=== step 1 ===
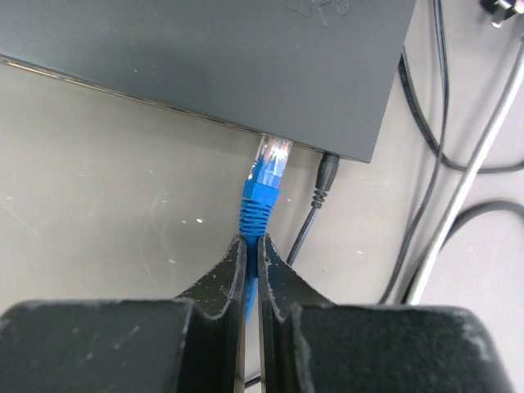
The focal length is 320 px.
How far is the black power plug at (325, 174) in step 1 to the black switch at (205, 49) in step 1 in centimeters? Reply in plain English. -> The distance from the black power plug at (325, 174) in step 1 to the black switch at (205, 49) in step 1 is 7.5 cm.
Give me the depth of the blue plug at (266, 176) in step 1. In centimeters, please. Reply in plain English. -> The camera sees the blue plug at (266, 176) in step 1 at a depth of 13.3 cm.
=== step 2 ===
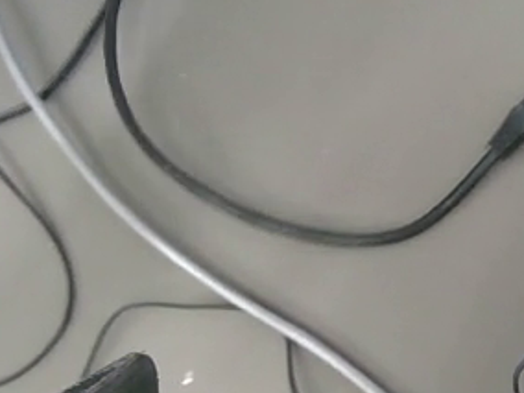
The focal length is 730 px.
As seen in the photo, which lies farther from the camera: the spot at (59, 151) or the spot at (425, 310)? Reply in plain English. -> Of the two, the spot at (59, 151) and the spot at (425, 310), the farther is the spot at (59, 151).
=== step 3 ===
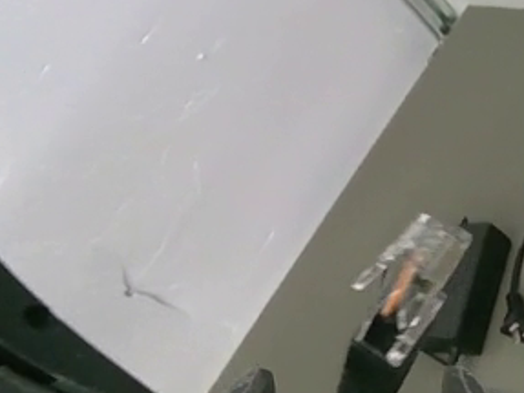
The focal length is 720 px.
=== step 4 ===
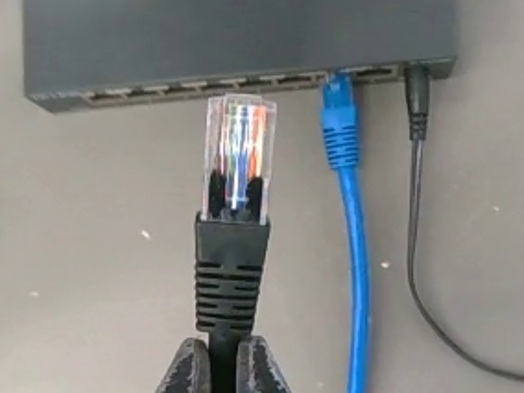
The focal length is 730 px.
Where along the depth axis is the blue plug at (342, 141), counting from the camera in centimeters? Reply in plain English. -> The camera is separated from the blue plug at (342, 141) by 26.4 cm.
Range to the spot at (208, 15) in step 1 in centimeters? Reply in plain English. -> The range from the camera to the spot at (208, 15) in step 1 is 10.2 cm.
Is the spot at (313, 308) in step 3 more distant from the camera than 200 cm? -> No.
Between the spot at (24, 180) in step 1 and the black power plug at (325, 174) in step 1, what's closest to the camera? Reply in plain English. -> Measured from the camera, the closer of the spot at (24, 180) in step 1 and the black power plug at (325, 174) in step 1 is the spot at (24, 180) in step 1.
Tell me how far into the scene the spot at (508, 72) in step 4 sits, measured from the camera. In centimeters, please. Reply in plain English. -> Judging by eye, the spot at (508, 72) in step 4 is 27.5 cm from the camera.
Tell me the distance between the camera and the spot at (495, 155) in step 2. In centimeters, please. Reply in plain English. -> The spot at (495, 155) in step 2 lies at roughly 32.9 cm from the camera.
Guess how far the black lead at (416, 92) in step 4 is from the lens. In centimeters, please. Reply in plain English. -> The black lead at (416, 92) in step 4 sits 26.4 cm from the camera.
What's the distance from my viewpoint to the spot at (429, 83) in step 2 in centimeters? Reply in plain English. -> The depth of the spot at (429, 83) in step 2 is 35.4 cm.
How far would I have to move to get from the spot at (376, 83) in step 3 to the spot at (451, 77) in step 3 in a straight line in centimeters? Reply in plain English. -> As the crow flies, the spot at (376, 83) in step 3 to the spot at (451, 77) in step 3 is 11.9 cm.
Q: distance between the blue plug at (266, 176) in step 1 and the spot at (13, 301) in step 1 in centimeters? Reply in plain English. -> The Euclidean distance from the blue plug at (266, 176) in step 1 to the spot at (13, 301) in step 1 measures 10.6 cm.
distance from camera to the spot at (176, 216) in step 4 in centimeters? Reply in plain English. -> The spot at (176, 216) in step 4 appears at a camera distance of 28.3 cm.
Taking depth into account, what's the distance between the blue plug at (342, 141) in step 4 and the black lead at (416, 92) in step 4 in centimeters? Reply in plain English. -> Straight-line distance, the blue plug at (342, 141) in step 4 to the black lead at (416, 92) in step 4: 3.1 cm.
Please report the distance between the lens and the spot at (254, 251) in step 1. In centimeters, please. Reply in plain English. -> The camera sees the spot at (254, 251) in step 1 at a depth of 11.8 cm.
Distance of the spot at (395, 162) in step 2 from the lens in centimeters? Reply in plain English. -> The spot at (395, 162) in step 2 has a depth from the camera of 34.9 cm.
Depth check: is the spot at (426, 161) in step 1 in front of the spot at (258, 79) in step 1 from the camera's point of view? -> No.
